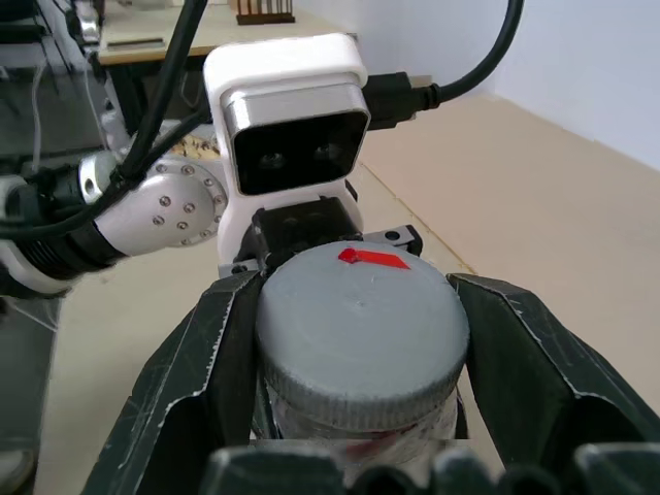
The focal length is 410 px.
[INFO] the lid at (x=359, y=336) observed depth: 3.3 inches
[INFO] 3D dist the spot at (x=243, y=190) to the lid at (x=359, y=336): 3.0 inches
[INFO] more distant: the spot at (x=172, y=197) or the spot at (x=625, y=159): the spot at (x=625, y=159)
[INFO] camera range to the spot at (x=153, y=361): 2.6 inches
[INFO] point-to-point distance the spot at (x=153, y=361)–the spot at (x=172, y=197): 6.0 inches
[INFO] the spot at (x=440, y=278) observed depth: 3.9 inches
